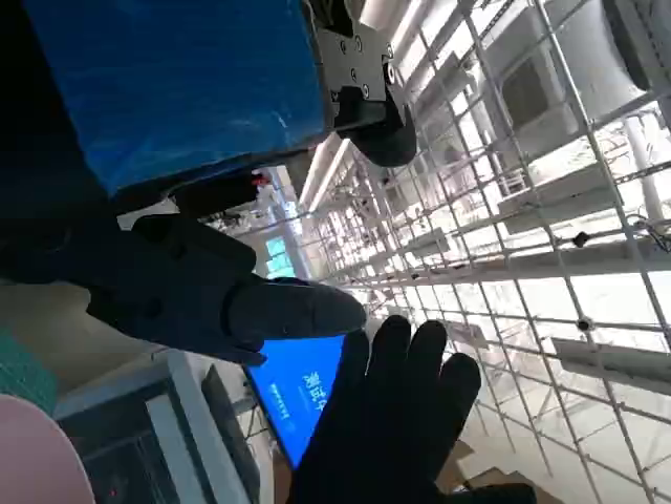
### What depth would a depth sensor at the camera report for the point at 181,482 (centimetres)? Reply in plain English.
From the lens, the point at 181,482 is about 99.9 centimetres away.

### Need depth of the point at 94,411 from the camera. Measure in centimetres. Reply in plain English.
The camera sees the point at 94,411 at a depth of 111.1 centimetres.

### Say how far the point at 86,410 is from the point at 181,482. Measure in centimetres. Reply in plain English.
The Euclidean distance from the point at 86,410 to the point at 181,482 measures 34.8 centimetres.

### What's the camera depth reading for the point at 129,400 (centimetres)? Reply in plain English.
The z-distance from the camera to the point at 129,400 is 111.7 centimetres.

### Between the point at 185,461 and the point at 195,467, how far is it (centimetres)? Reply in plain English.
The real-world distance between the point at 195,467 and the point at 185,461 is approximately 3.1 centimetres.

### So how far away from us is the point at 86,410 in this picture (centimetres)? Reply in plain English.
From the look of it, the point at 86,410 is 110.8 centimetres from the camera.

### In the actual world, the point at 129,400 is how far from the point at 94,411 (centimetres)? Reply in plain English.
Going straight from the point at 129,400 to the point at 94,411 covers 9.7 centimetres.

